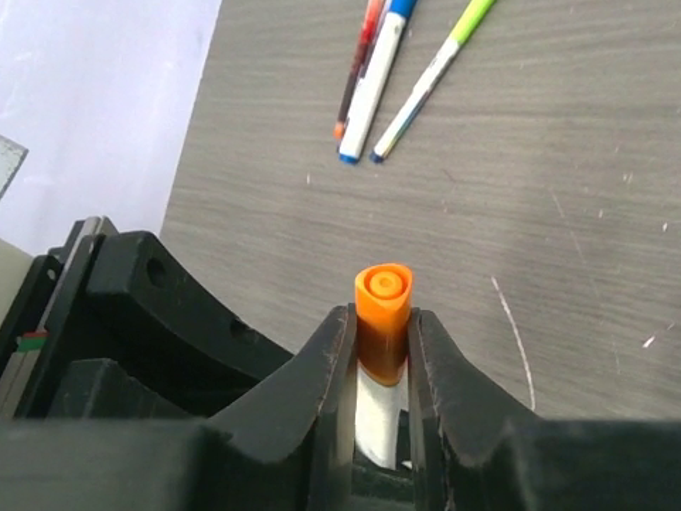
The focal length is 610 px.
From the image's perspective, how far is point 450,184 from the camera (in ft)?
1.286

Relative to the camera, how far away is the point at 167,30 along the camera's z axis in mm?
684

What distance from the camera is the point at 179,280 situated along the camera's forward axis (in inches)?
6.56

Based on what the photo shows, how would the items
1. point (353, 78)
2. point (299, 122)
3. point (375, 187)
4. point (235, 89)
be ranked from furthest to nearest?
point (235, 89)
point (299, 122)
point (353, 78)
point (375, 187)

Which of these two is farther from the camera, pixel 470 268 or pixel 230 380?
pixel 470 268

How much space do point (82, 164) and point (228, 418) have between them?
2.085 ft

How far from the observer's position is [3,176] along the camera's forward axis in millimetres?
109

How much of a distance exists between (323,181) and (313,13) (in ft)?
0.526

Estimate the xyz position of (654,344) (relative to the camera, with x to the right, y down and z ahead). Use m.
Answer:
(0.153, 0.043, 0.285)

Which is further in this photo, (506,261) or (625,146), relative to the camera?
(506,261)

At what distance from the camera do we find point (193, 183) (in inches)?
24.81

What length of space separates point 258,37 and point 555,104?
0.339 meters

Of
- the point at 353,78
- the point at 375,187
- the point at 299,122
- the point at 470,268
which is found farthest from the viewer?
the point at 299,122

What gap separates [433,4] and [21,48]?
0.404 metres

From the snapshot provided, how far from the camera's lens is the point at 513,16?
379mm

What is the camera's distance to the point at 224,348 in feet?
0.561

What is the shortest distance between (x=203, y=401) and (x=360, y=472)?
0.161ft

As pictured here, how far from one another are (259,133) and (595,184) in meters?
0.326

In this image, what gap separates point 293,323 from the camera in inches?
18.94

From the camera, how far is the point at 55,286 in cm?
15.6

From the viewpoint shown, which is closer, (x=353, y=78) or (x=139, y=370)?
(x=139, y=370)

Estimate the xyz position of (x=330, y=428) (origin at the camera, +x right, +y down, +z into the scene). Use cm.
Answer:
(-0.1, 2.3, 8.2)

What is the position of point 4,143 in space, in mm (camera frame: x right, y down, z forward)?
(-59, -20, 113)
